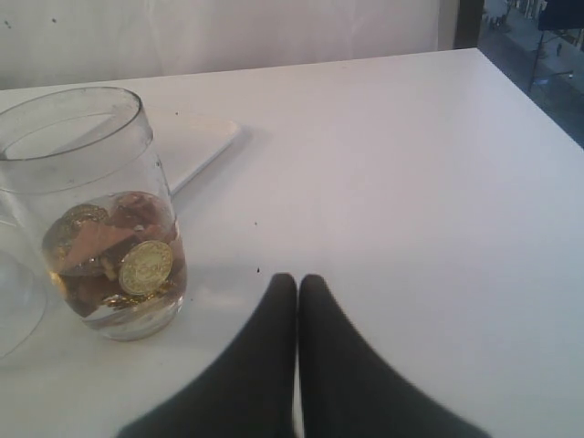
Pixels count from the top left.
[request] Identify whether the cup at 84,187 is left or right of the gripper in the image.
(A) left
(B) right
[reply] A
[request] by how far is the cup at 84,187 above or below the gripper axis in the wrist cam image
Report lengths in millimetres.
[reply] Up 2 mm.
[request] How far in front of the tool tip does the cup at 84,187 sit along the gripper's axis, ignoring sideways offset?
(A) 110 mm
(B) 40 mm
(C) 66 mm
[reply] A
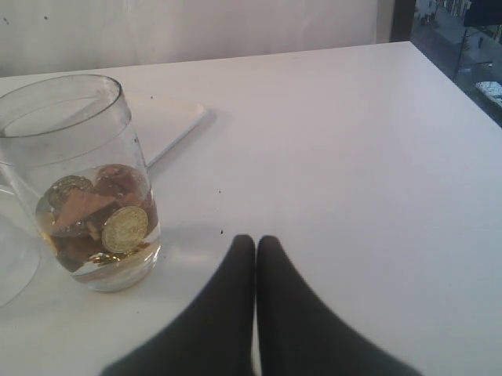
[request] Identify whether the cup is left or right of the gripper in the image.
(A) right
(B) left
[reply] B
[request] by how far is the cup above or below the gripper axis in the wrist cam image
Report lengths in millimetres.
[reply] Up 2 mm.
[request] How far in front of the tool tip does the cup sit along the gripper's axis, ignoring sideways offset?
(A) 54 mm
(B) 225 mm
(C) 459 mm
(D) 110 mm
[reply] D
